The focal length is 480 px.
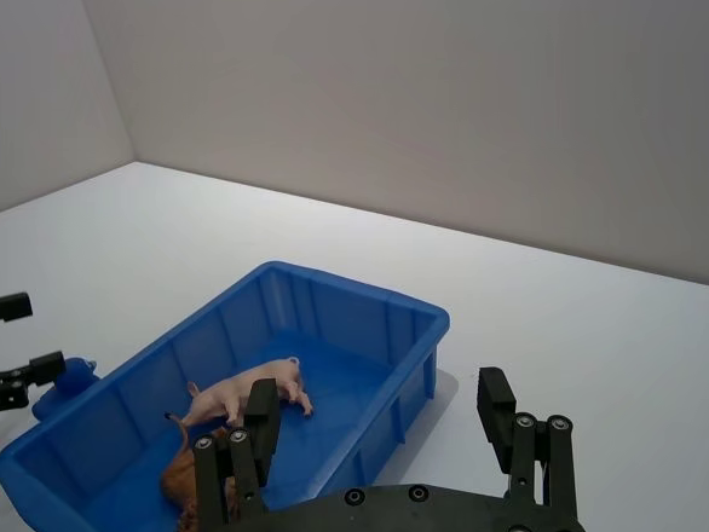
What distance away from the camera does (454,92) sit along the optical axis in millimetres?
502

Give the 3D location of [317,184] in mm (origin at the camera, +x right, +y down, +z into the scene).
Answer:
(-52, -116, 681)

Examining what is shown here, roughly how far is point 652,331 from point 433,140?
29.7cm

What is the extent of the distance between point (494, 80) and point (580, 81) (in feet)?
0.268

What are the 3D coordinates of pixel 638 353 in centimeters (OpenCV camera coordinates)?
(23.1, 7.2, 38.1)

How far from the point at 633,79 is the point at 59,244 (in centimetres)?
70.0

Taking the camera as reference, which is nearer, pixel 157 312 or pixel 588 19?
pixel 588 19

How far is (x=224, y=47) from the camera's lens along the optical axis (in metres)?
0.647

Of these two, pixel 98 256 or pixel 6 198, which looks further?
pixel 6 198

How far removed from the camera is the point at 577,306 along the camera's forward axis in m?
0.437

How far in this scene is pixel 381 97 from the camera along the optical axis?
21.79 inches

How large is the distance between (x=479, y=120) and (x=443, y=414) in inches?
12.23

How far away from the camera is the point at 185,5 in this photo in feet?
2.124

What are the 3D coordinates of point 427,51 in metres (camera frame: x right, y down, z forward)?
(0.077, -0.226, 0.496)

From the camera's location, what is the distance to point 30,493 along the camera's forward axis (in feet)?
0.821

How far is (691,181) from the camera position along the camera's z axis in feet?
1.359

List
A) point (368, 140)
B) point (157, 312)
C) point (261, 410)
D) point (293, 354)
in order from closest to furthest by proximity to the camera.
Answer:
point (261, 410), point (293, 354), point (157, 312), point (368, 140)

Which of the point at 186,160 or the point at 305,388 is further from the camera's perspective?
the point at 186,160

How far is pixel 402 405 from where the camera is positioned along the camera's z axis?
0.314m

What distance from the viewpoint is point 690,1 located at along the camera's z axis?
1.172 ft

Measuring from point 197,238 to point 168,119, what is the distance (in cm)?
29.6

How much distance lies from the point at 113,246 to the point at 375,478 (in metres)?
0.490

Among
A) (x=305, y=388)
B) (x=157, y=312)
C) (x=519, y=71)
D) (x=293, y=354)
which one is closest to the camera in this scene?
(x=305, y=388)
